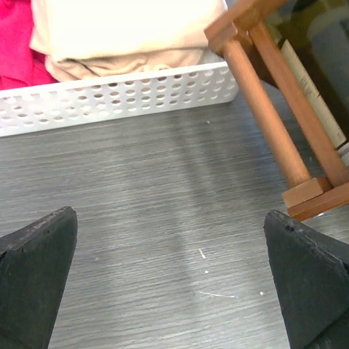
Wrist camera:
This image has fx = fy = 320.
Prompt: How far is the spot at pixel (x=295, y=25) from where the picture was taken?
A. 42.6cm
B. 90.1cm
C. 20.1cm
D. 9.5cm
Response: C.

Prompt: is the rack bar at pixel (x=274, y=123) closer than 14cm to the camera
A. No
B. Yes
Response: A.

Prompt: Estimate depth: the spot at pixel (x=328, y=115).
A. 19.0cm
B. 4.2cm
C. 8.9cm
D. 2.0cm
Response: A.

